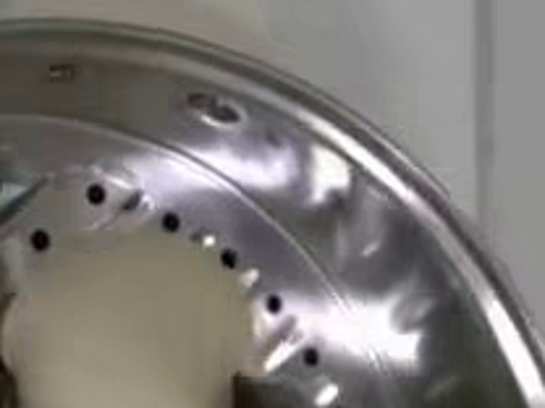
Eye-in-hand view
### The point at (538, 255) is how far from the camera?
21.8 in

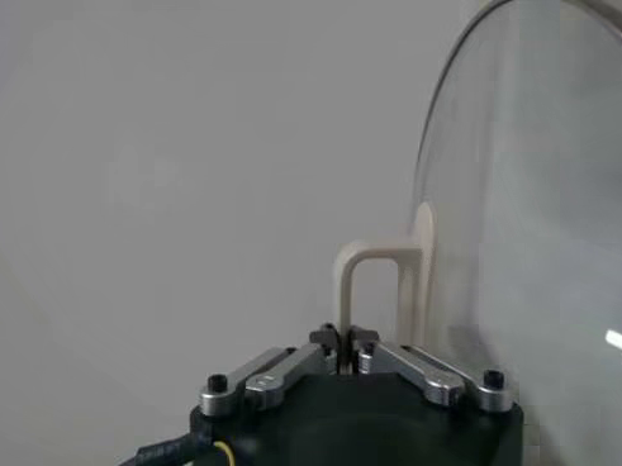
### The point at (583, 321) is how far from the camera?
11.9 in

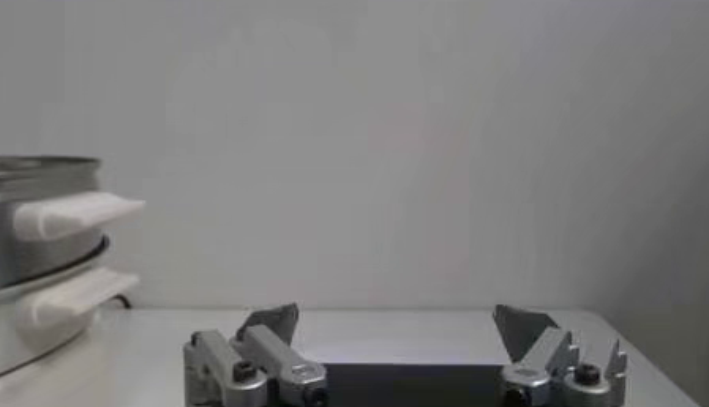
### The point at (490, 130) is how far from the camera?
25.9 in

